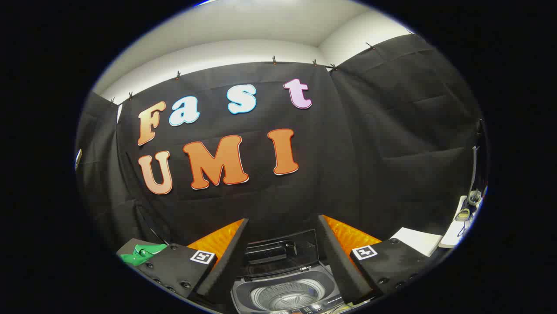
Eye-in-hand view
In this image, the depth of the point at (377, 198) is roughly 821 millimeters.
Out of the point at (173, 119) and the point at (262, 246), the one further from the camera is the point at (173, 119).
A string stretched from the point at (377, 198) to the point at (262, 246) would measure 903 millimeters.
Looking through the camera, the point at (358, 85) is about 898 millimeters away.
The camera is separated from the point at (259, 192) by 828 millimeters.
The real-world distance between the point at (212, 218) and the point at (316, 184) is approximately 735 millimeters.
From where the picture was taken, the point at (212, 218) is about 773 millimeters away.
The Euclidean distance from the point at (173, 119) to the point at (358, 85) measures 1442 millimeters.
